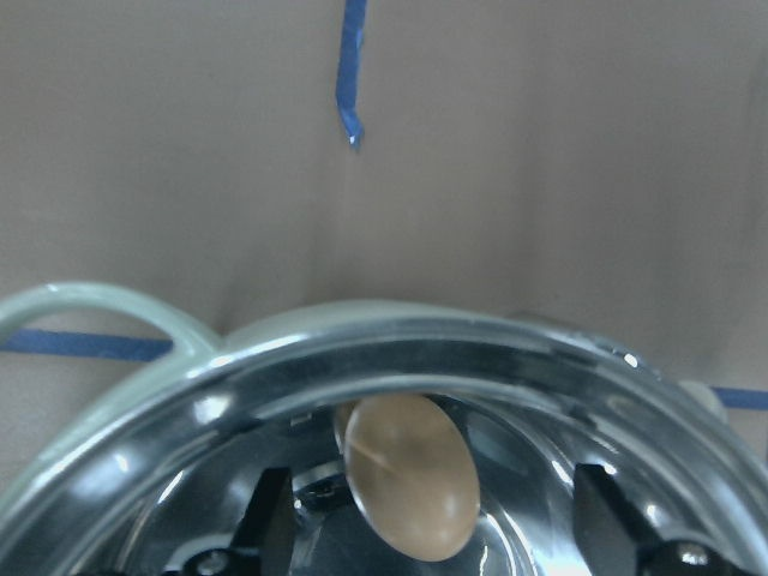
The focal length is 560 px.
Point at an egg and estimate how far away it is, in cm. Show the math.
Position in the image: (412, 474)
Opposite edges: (354, 496), (471, 457)
Size in the image = √((471 - 354)² + (496 - 457)²) = 123 px
Actual size ≈ 4.4 cm
Distance = focal length × actual size / size in the image = 560 × 4.4 / 123 = 20.0 cm
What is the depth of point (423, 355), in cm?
14.9
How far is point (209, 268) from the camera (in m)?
0.26
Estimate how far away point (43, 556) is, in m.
0.13
